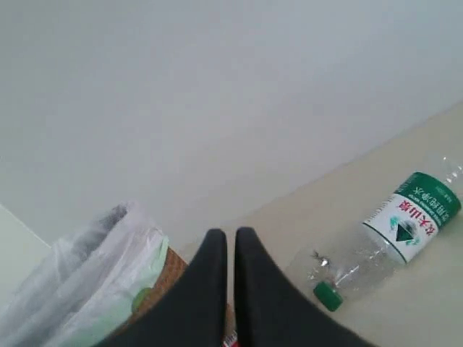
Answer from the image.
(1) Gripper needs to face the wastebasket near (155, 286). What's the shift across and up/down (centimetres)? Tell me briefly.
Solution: It needs 9.2cm left and 24.2cm down.
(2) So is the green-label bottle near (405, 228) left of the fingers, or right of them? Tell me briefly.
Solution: Going by the photo, right.
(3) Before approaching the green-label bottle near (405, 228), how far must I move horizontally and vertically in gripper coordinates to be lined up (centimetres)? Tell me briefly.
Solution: It's 19.9cm right and 14.1cm down in the gripper's frame.
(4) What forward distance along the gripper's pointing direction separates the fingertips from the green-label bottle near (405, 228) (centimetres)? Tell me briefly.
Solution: Looks like 24.6cm.
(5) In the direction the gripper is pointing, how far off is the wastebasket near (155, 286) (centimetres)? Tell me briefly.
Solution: About 27.2cm.
